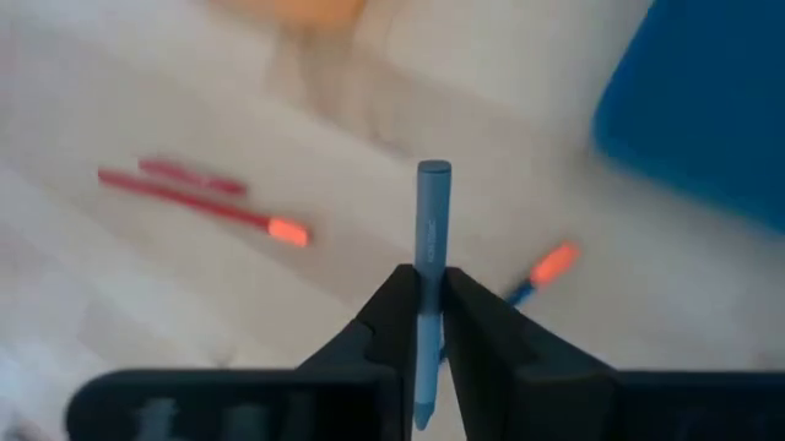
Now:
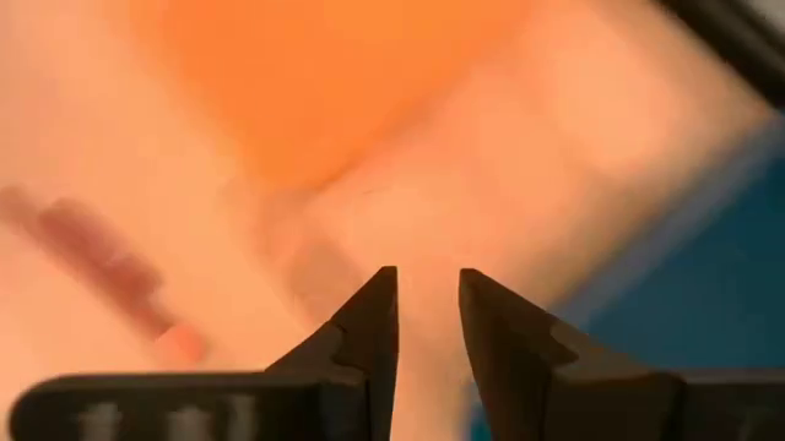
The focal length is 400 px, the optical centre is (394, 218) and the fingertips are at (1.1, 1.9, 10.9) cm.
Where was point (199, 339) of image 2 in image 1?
[304, 227]
